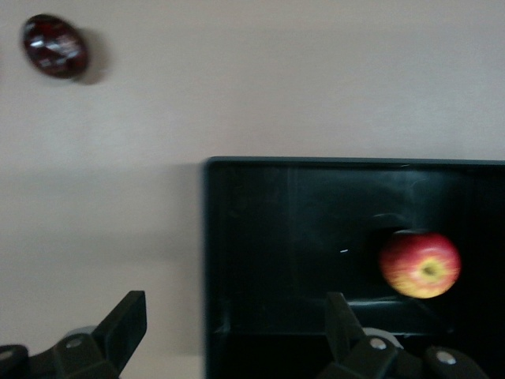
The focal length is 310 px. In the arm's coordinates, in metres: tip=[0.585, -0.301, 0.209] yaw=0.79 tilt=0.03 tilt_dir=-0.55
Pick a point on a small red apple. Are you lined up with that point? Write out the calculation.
Small red apple: pixel (420, 264)
Where the gripper would land: (245, 224)
Error right in the picture ≈ 0.180 m
Error up in the picture ≈ -0.031 m
Picture right, in the arm's axes = (cos(yaw), sin(yaw)) = (cos(0.79), sin(0.79)) = (0.704, 0.710)
Picture up, in the arm's axes = (-sin(yaw), cos(yaw)) = (-0.710, 0.704)
Move = error right * picture right + error up * picture up = 0.180 * (0.704, 0.710) + (-0.031) * (-0.710, 0.704) = (0.149, 0.106) m
Target = tip + move = (0.585, -0.301) + (0.149, 0.106) = (0.734, -0.195) m
Distance to move = sqrt(0.149^2 + 0.106^2) = 0.183 m
Lined up (within 0.02 m)? 0.183 >= 0.02, so no
